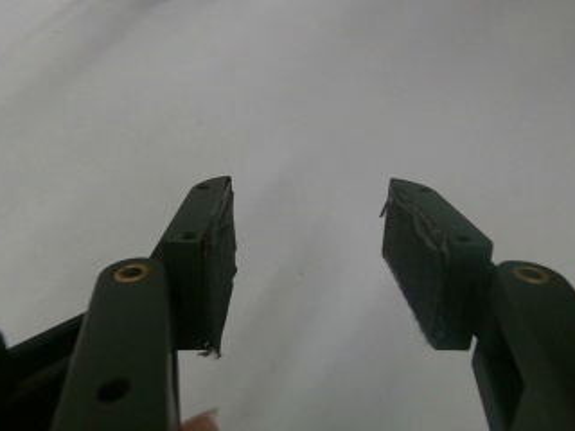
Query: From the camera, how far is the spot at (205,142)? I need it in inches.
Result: Roughly 7.2in from the viewpoint.
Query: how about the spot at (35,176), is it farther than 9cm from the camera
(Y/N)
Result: Y.
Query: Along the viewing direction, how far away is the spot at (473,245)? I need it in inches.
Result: About 3.1in from the camera.
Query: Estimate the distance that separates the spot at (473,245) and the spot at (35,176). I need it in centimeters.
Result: About 17.8cm apart.
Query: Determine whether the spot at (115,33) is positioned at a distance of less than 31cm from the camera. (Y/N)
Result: Y.
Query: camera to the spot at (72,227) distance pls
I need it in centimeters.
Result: The camera is 16.5cm from the spot at (72,227).
